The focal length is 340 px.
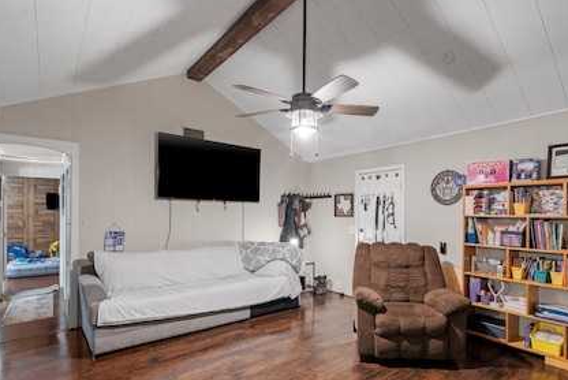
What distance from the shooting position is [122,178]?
450 centimetres

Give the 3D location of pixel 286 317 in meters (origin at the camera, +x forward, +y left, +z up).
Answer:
(4.22, -0.05, -1.62)

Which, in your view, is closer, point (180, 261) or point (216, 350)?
point (216, 350)

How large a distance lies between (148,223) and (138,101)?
1.53 meters

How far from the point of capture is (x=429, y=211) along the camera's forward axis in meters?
4.09

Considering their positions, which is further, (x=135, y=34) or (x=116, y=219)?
(x=116, y=219)

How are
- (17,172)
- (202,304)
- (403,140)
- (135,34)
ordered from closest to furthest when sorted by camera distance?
(135,34)
(202,304)
(403,140)
(17,172)

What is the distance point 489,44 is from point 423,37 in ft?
1.72

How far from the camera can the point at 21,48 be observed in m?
2.63

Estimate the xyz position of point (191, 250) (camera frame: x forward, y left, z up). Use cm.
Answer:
(458, 116, -81)

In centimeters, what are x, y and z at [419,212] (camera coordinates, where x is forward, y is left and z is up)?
(421, -175, -30)

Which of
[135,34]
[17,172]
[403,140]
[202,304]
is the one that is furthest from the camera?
[17,172]

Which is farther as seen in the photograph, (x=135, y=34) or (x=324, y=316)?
(x=324, y=316)

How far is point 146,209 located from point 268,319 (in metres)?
2.08

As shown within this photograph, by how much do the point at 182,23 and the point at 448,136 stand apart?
3.02 meters

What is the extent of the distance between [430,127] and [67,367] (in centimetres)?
430

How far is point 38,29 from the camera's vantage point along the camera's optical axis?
243 centimetres

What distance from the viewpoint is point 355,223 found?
5.09m

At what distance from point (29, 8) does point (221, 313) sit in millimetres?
3076

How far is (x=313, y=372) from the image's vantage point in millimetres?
2730

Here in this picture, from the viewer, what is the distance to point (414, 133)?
4198mm

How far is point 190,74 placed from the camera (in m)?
4.88

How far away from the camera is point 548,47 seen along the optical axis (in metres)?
2.54
